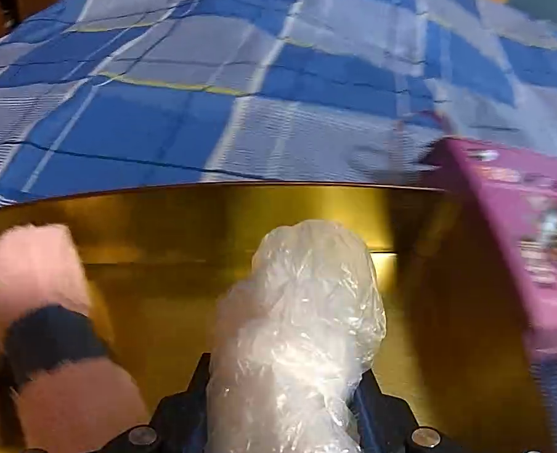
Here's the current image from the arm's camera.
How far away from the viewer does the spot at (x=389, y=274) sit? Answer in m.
0.204 m
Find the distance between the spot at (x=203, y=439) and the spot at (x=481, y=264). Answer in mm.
145 mm
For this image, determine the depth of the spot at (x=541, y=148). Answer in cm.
32.3 cm
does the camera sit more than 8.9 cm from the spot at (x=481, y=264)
yes
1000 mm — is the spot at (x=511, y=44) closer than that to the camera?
yes
